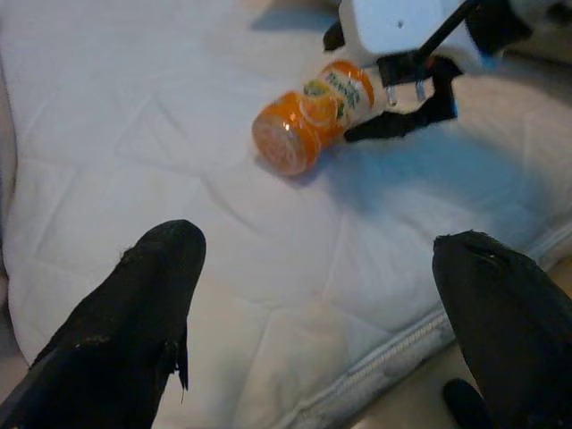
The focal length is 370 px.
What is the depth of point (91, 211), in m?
0.298
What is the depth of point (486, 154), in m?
0.306
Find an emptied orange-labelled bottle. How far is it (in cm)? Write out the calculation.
Pixel: (300, 124)
Edge pixels: (292, 92), (335, 137)
Apparent size = √((335 - 292)² + (137 - 92)²) = 62 px
Physical size ≈ 4.7 cm
Distance = focal length · physical size / apparent size = 370 · 4.7 / 62 = 28.0 cm
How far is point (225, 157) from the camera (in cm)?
31.5
